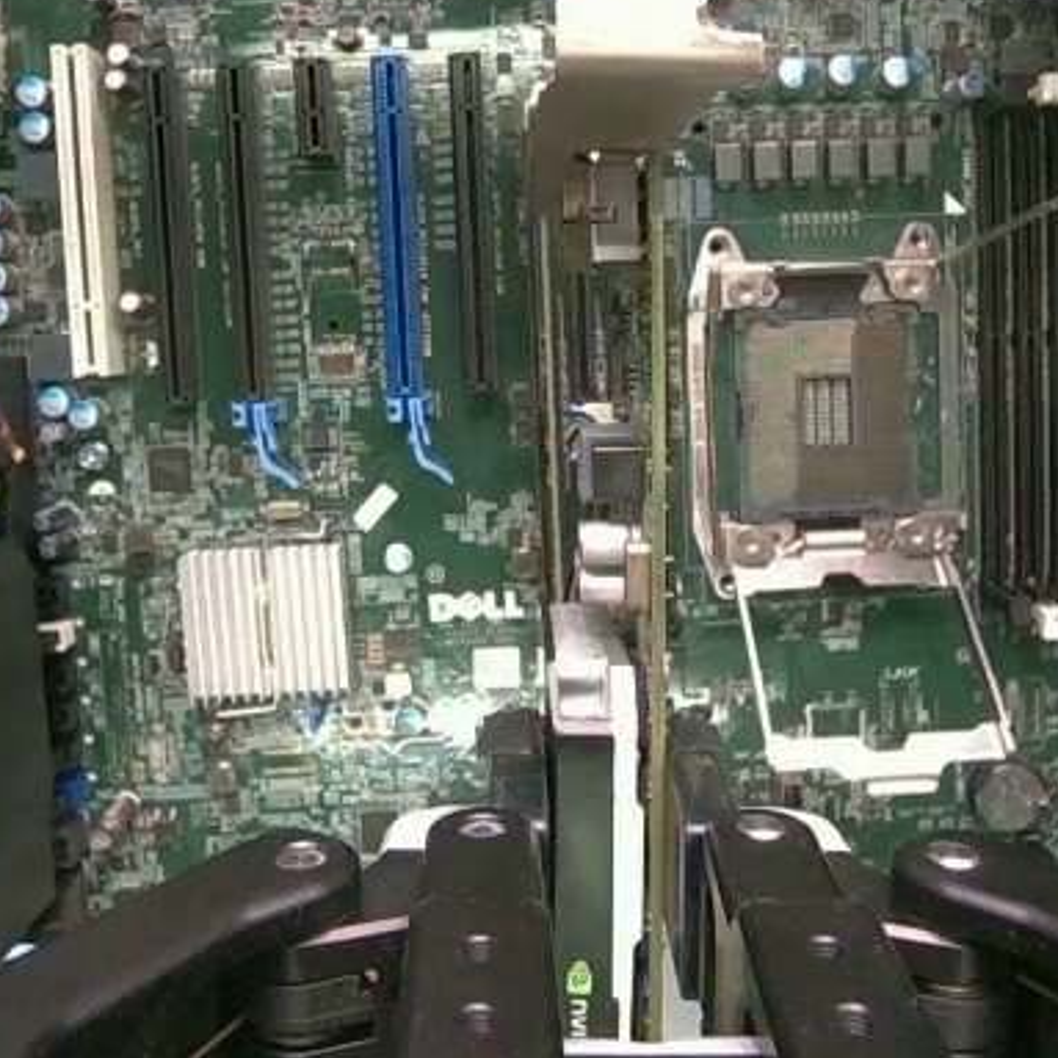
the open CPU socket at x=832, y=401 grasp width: 8 cm
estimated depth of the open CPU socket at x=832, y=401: 30 cm
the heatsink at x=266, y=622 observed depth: 30 cm
